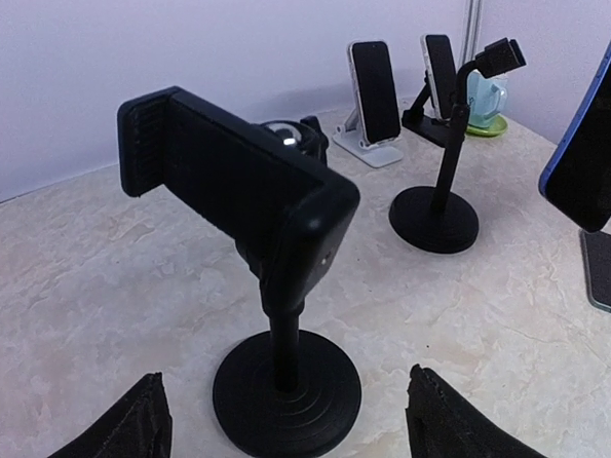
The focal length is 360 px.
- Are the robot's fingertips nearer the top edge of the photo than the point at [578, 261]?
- No.
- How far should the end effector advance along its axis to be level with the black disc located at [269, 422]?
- 7.4cm.
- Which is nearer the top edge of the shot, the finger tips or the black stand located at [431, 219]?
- The black stand located at [431, 219].
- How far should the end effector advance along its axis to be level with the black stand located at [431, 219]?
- 29.1cm.
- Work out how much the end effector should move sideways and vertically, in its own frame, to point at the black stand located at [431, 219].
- 17.3cm to the right, then 9.6cm down.
